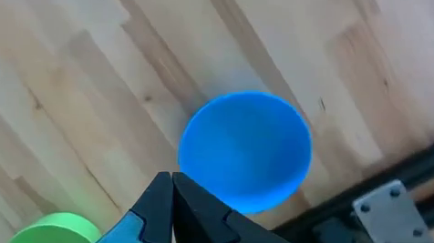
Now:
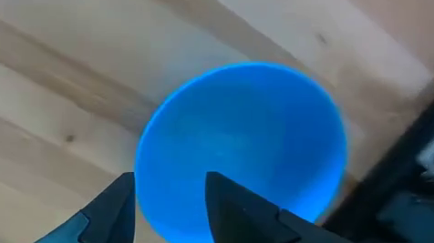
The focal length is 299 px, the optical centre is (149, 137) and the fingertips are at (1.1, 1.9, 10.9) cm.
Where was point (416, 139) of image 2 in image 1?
[358, 192]
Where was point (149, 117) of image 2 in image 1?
[198, 108]
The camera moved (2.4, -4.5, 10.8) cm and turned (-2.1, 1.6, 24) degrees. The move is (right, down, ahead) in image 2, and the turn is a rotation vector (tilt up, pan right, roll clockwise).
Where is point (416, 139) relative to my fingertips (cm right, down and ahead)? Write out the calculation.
In image 1: (358, 192)
Lens distortion: small
With the camera's turn undone = (358, 192) rotated by (2.1, -1.6, -24) degrees = (348, 94)
Parallax in x = 348 − 416 = -68 px
Pixels from centre = 348 − 149 = 199 px
Depth = (focal length × move right − pixels from centre × move ahead) / parallax = (299 × 2.4 − 199 × 10.8) / (-68) = (717.6 − 2149.2) / (-68) = -1431.6 / (-68) = 21.1 cm
Right of the camera ≈ 19.1 cm
Down from the camera ≈ 0.1 cm
From the fingertips = (right, down, depth) − fingertips = (19.1, 0.1, 21.1) − (1.1, 1.9, 10.9) = (18.0, -1.8, 10.2) cm
Is that point where the fingertips would close? no
